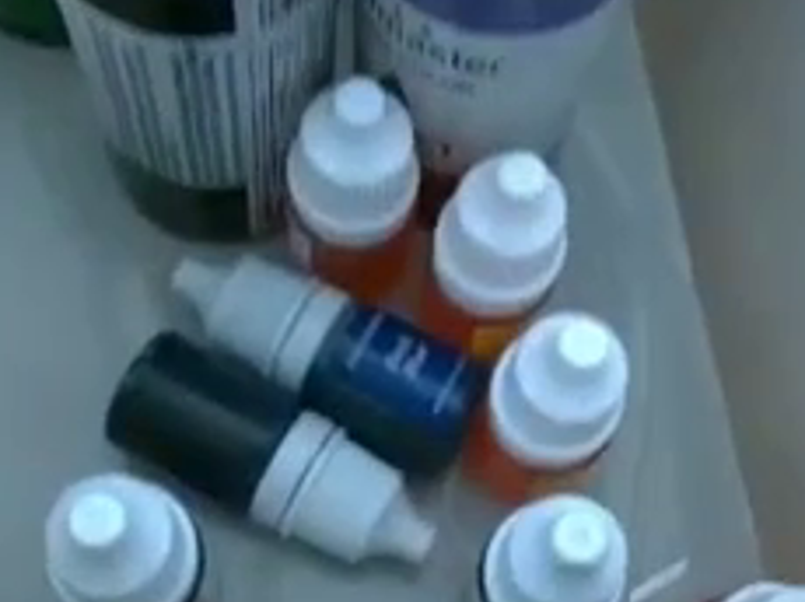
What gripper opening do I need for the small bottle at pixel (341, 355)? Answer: Maybe 1.5 cm.
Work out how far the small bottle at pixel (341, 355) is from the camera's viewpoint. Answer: Maybe 15.7 cm.
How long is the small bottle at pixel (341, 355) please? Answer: My estimate is 5.0 cm.
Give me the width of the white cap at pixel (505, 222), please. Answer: I'd put it at 1.7 cm.
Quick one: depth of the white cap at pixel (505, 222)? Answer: Estimated at 14.3 cm.
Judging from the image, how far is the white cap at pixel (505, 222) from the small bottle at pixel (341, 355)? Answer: Roughly 3.1 cm.
